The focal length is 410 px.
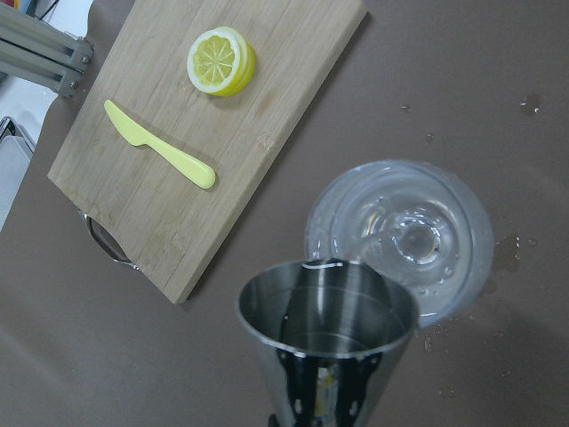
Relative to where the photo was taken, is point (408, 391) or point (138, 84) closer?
point (408, 391)

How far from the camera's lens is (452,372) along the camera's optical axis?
32.1 centimetres

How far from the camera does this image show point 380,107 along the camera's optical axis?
0.352 m

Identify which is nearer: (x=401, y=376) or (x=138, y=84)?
(x=401, y=376)

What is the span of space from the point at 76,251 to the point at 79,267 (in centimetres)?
2.0

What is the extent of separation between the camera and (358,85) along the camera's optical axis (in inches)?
14.19

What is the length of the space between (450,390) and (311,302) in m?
0.211

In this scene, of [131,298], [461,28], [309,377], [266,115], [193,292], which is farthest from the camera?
[131,298]

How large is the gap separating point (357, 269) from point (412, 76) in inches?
9.08

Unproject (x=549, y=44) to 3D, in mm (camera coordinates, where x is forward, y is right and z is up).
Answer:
(302, 195, 126)

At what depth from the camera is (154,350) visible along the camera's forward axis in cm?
44.3

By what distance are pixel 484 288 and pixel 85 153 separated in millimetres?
429

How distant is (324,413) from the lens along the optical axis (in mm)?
144

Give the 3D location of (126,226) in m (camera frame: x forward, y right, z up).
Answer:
(0.442, -0.169, -0.011)

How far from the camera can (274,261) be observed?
0.388 meters

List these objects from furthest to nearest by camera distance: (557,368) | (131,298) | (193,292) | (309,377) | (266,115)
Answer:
(131,298)
(193,292)
(266,115)
(557,368)
(309,377)

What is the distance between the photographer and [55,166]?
0.491 metres

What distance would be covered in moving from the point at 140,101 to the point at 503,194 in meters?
0.360

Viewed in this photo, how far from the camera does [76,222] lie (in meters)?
0.498

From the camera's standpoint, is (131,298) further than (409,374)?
Yes

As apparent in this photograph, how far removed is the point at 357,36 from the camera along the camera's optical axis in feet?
1.190

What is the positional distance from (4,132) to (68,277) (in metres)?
0.351

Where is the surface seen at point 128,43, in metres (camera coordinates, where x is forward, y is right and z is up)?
(0.451, -0.171, 0.189)
